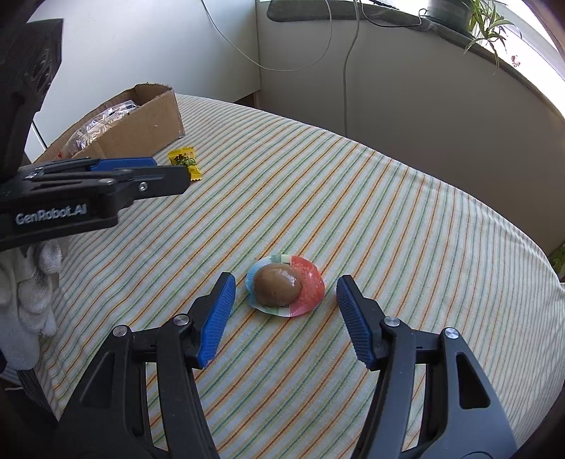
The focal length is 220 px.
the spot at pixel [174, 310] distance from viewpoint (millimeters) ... 118
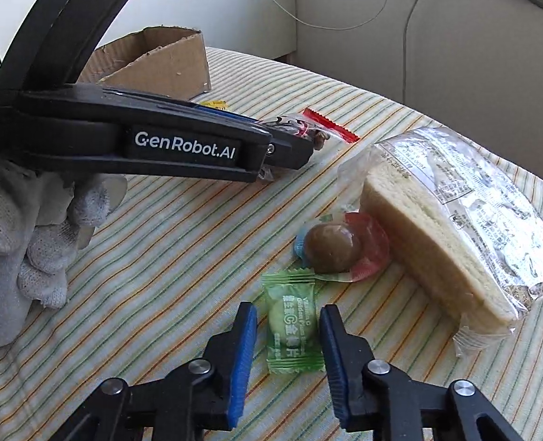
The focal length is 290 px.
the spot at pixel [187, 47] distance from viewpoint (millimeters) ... 217
